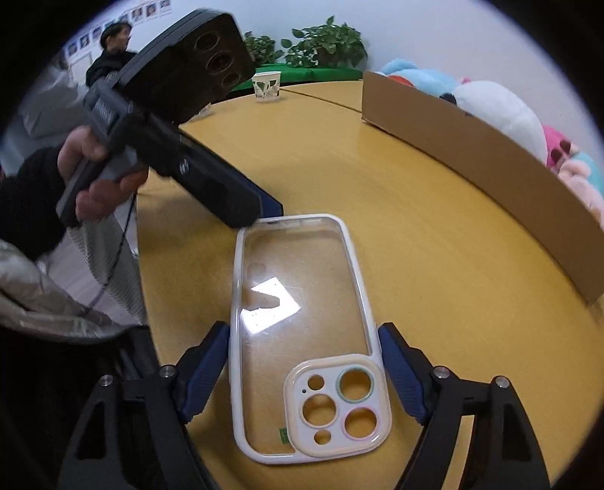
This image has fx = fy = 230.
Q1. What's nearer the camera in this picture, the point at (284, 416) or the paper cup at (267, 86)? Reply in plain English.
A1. Pretty sure it's the point at (284, 416).

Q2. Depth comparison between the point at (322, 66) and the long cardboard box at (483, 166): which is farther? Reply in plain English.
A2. That would be the point at (322, 66).

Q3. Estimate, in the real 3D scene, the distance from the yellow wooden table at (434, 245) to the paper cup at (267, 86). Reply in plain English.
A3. Roughly 484 millimeters.

